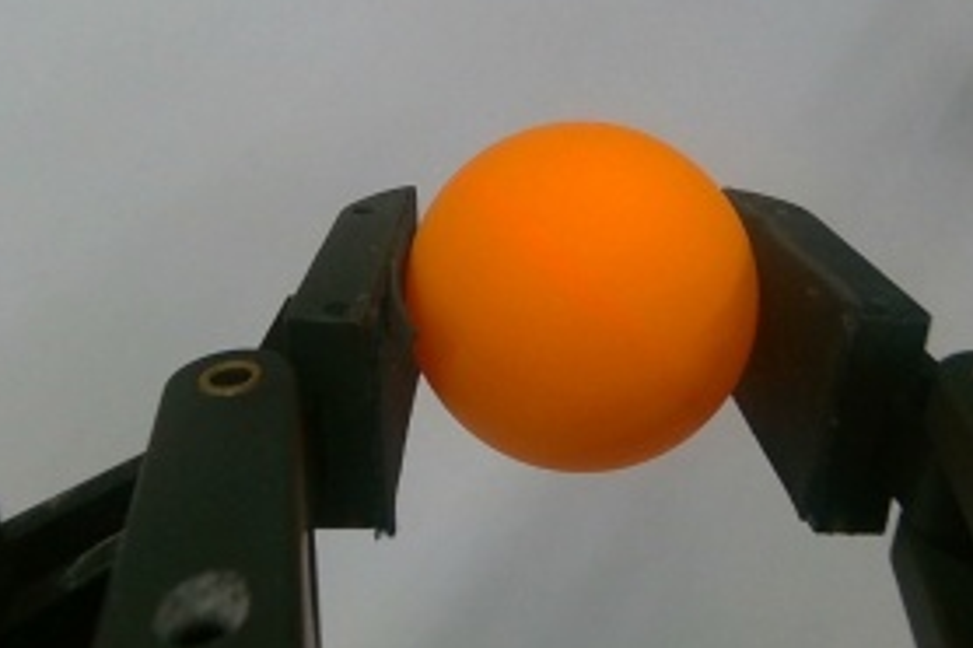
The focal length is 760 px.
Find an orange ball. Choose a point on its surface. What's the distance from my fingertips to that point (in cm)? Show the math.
Where the fingertips would meet: pixel (559, 285), depth: about 11.2 cm
Orange ball: pixel (579, 260), depth: about 8.0 cm
Ahead = object depth - fingertip depth = 8.0 - 11.2 = -3.2 cm
Right of the fingertips: about -0.1 cm
Down from the fingertips: about -0.4 cm
Distance = sqrt(ahead^2 + right^2 + down^2) = sqrt((-3.2)^2 + (-0.1)^2 + (-0.4)^2) = 3.2 cm
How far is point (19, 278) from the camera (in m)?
0.23
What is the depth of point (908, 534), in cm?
7.5
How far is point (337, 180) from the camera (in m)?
0.26
